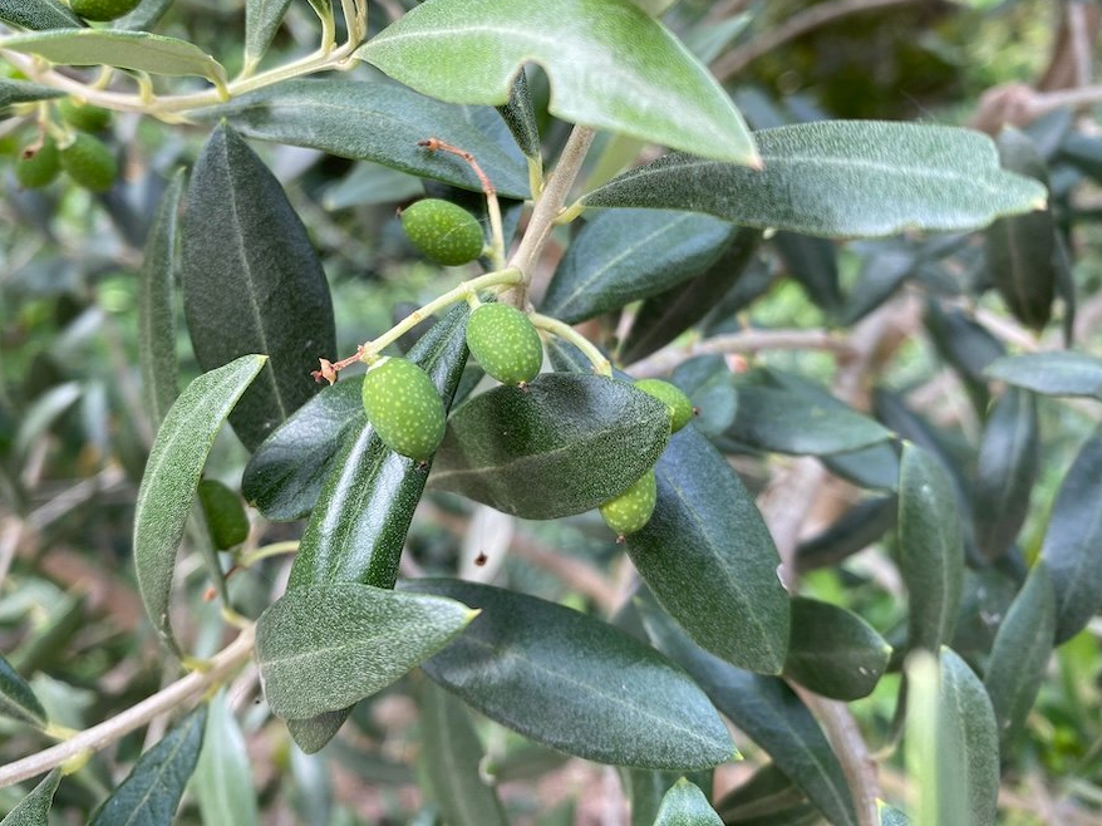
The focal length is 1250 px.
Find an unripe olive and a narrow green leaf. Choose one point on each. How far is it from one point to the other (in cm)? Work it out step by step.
Unripe olive: at (404, 407), depth ≈ 15.7 cm
Narrow green leaf: at (839, 181), depth ≈ 15.7 cm
Gap in the image plane ≈ 6.2 cm
Depth gap = 15.7 − 15.7 = 0.0 cm
Total distance = √(gap in the image plane² + depth gap²) = √(6.2² + 0.0²) = 6.2 cm
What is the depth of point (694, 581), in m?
0.191
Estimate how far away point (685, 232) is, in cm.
22.9
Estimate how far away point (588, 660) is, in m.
0.198
